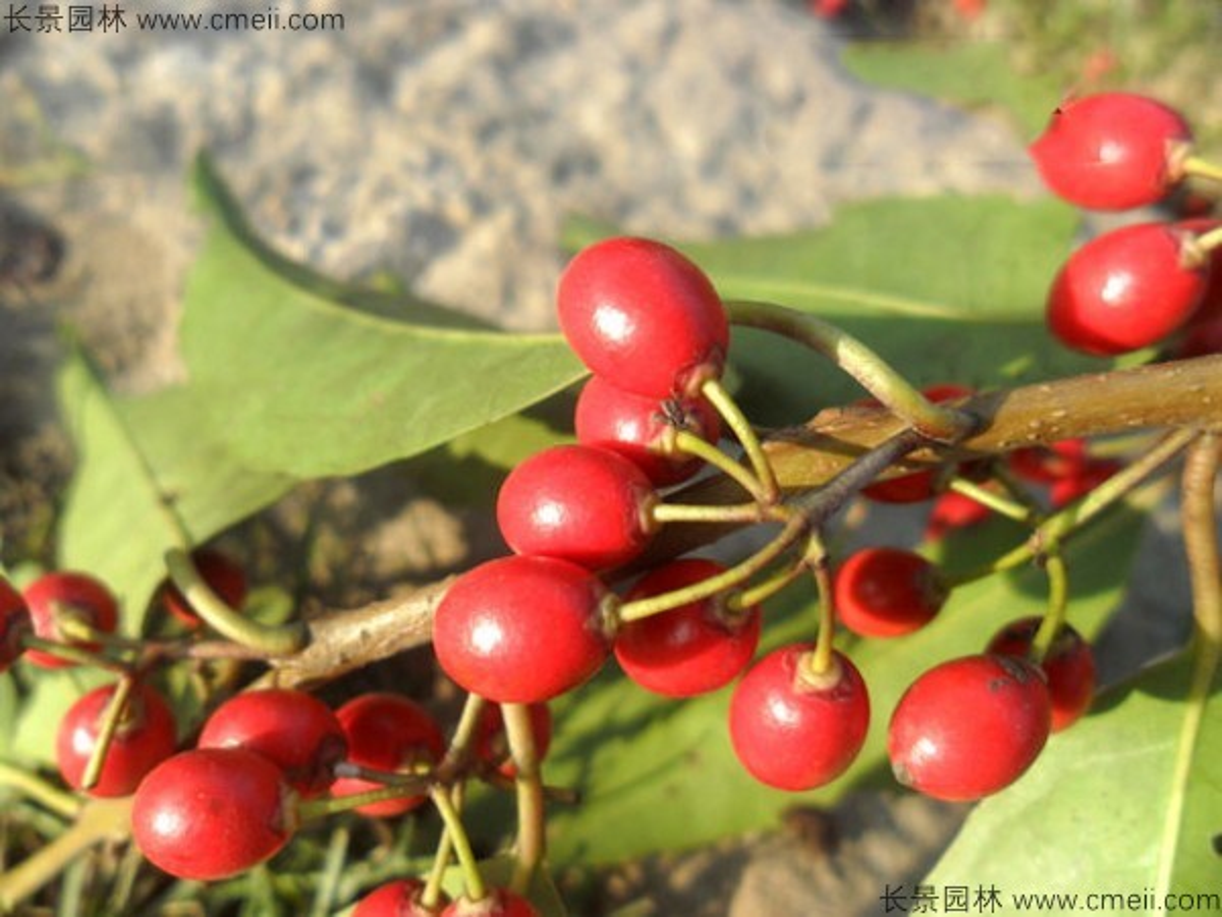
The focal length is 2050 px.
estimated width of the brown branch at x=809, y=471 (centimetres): 0.4
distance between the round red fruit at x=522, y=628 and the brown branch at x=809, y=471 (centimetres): 2.3
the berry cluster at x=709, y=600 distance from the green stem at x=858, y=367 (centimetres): 1.5
